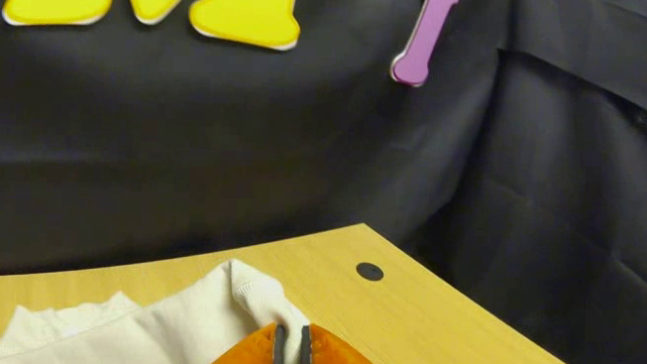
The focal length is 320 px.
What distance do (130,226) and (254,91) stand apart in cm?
26.3

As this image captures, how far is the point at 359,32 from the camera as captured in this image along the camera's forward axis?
1.455 ft

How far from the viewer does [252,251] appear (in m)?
0.479

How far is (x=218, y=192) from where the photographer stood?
43.7cm

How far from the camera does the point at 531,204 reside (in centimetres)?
68.8

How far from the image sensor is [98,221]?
323 mm

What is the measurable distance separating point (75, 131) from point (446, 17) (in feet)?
2.253

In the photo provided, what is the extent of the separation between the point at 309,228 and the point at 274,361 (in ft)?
1.664

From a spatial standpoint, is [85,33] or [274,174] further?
[274,174]

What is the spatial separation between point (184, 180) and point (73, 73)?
0.701 ft

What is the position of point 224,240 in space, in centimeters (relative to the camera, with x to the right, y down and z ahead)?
(-15.8, 10.6, 48.2)

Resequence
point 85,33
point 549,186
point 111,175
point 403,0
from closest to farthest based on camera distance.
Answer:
point 85,33
point 111,175
point 403,0
point 549,186

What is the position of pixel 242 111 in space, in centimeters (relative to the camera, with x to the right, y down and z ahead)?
(-10.6, -10.7, 40.1)

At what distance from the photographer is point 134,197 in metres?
0.347

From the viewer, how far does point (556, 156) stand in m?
0.642

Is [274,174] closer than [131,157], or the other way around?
[131,157]

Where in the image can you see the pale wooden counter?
(459, 348)

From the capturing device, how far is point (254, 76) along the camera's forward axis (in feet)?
1.272
